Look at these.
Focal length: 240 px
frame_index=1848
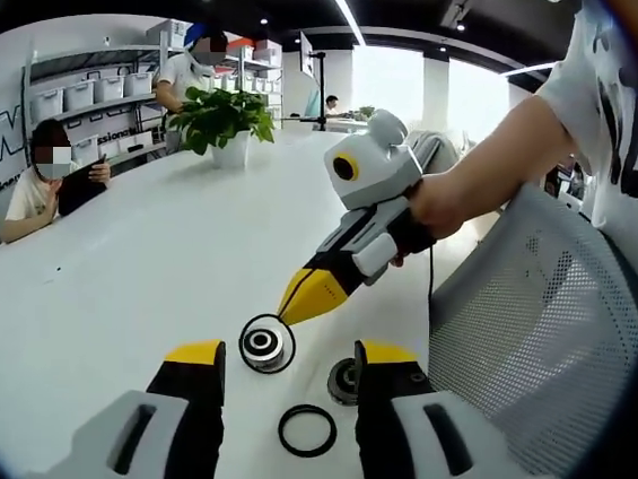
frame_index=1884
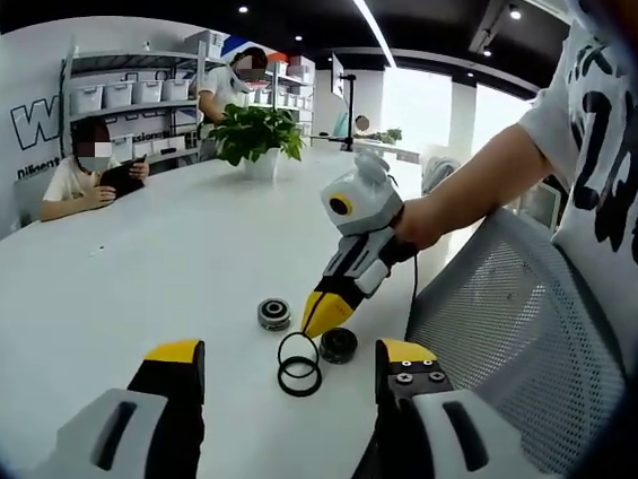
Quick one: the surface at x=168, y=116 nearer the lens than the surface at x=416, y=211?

No

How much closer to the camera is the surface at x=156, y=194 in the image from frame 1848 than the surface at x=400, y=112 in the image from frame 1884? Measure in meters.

4.14 metres

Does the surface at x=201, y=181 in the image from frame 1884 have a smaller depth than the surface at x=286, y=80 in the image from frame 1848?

Yes

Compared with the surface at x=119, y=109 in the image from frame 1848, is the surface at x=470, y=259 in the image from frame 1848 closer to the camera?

Yes

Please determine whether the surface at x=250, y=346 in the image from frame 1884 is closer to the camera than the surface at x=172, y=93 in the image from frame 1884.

Yes

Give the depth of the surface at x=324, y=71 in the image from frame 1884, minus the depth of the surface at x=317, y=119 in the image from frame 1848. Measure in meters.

2.90 metres

